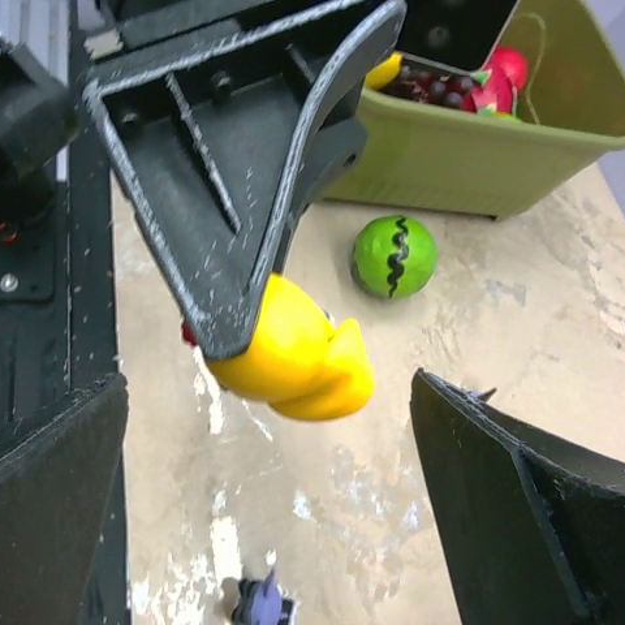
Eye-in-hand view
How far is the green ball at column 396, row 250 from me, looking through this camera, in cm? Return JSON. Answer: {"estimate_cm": 47.6}
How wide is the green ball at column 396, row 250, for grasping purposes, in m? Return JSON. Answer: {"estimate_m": 0.078}
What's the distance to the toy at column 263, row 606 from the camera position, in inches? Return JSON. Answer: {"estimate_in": 13.8}
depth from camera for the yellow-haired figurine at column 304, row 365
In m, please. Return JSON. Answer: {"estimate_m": 0.149}
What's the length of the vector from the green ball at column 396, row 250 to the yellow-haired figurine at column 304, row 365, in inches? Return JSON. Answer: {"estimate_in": 13.9}
